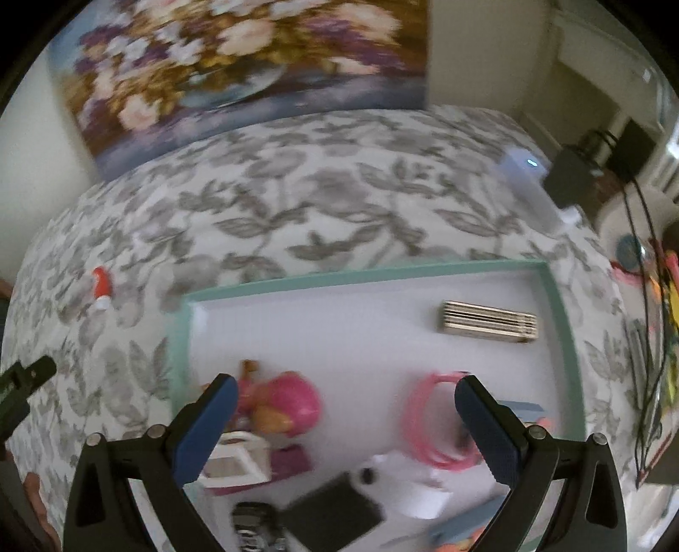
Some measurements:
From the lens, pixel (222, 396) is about 9cm away.
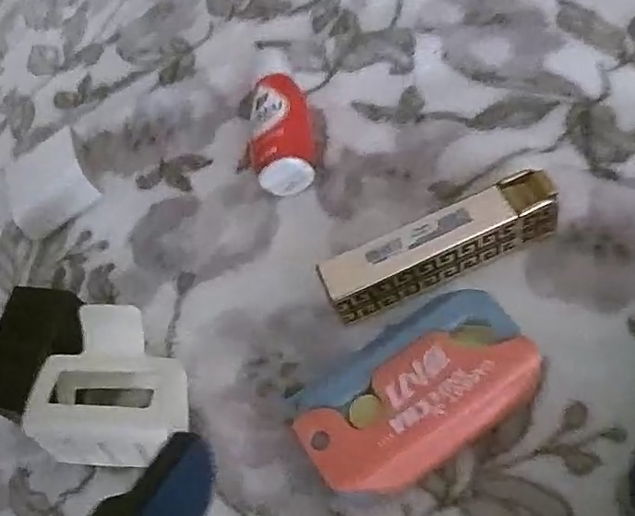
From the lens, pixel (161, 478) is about 9cm away.
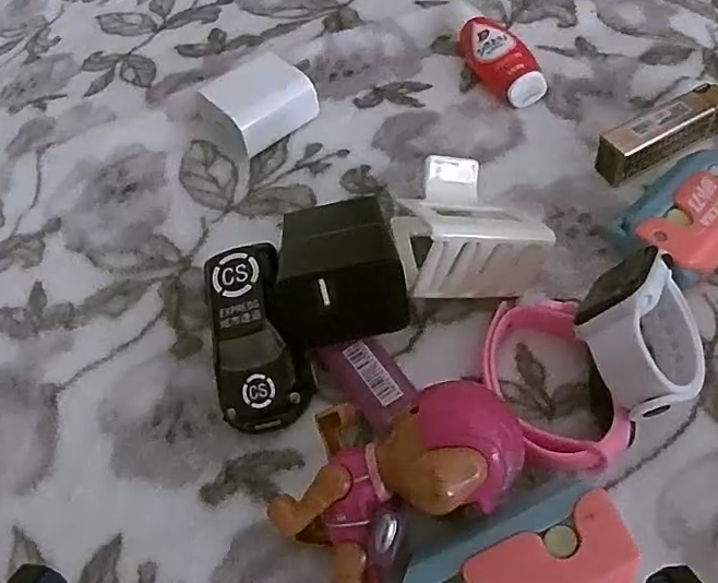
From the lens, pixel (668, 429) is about 22cm away.
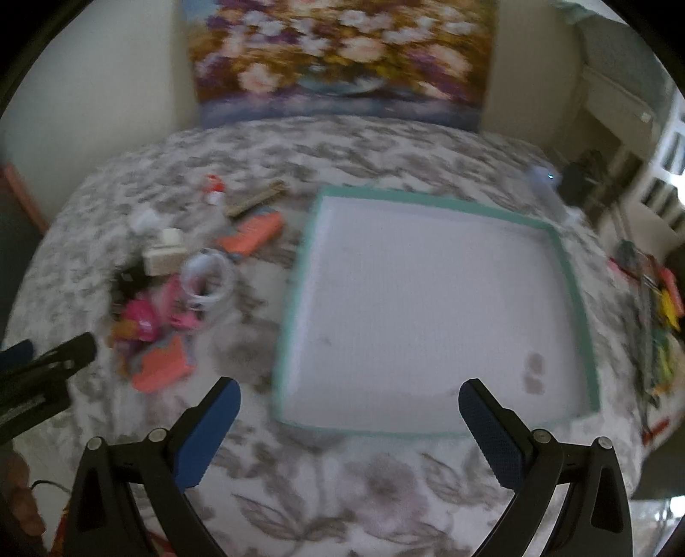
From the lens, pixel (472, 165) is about 35cm away.
